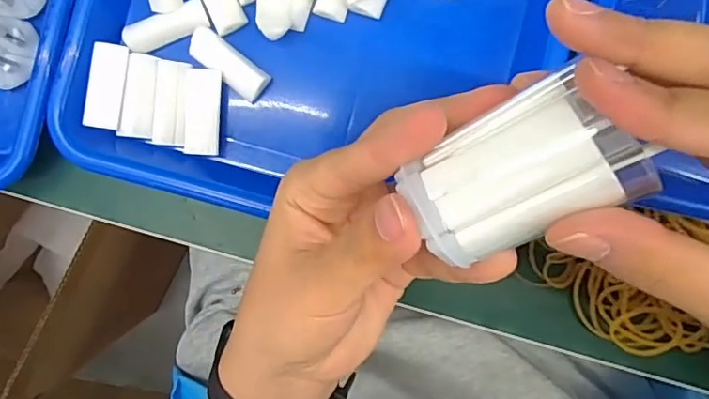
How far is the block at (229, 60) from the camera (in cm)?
29.7
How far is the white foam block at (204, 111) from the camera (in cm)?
29.8
